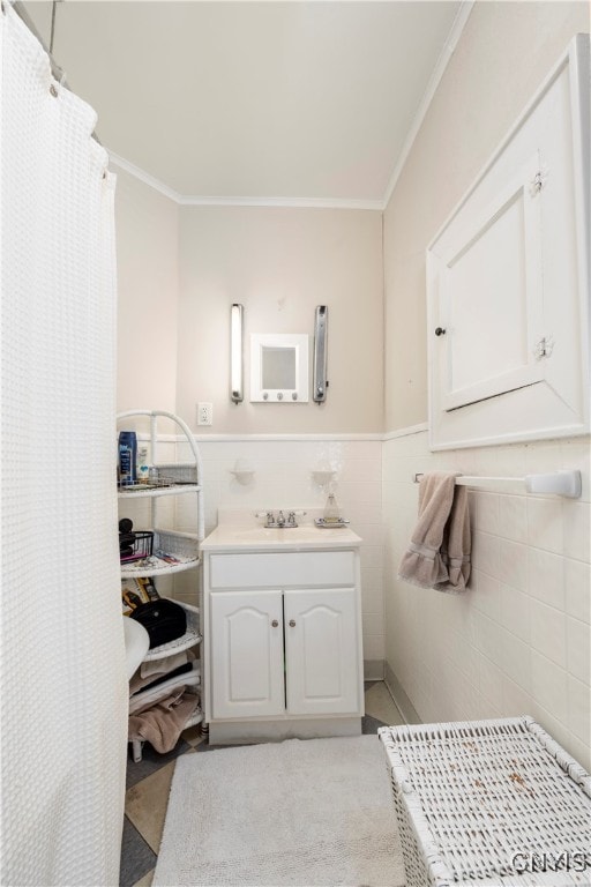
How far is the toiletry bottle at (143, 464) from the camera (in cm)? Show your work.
Edges: (143, 444), (143, 484)
True span ≈ 16.9 cm
Span in the image = 484 - 444 = 40 px
Focal length ≈ 370 px
Distance from the camera = focal length * true span / span in the image = 370 * 16.9 / 40 = 156.3 cm
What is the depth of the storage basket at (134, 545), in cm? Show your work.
Edges: (119, 547), (153, 547)
True span ≈ 13.9 cm
Span in the image = 153 - 119 = 34 px
Distance from the camera = focal length * true span / span in the image = 370 * 13.9 / 34 = 151.3 cm
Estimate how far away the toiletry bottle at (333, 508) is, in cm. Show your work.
Edges: (330, 493), (336, 523)
True span ≈ 14.8 cm
Span in the image = sqrt((336 - 330)^2 + (523 - 493)^2) = 31 px
Distance from the camera = focal length * true span / span in the image = 370 * 14.8 / 31 = 176.6 cm
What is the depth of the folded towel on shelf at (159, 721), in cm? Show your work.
Edges: (128, 741), (199, 702)
True span ≈ 29.0 cm
Span in the image = sqrt((199 - 128)^2 + (741 - 702)^2) = 81 px
Distance from the camera = focal length * true span / span in the image = 370 * 29.0 / 81 = 132.5 cm
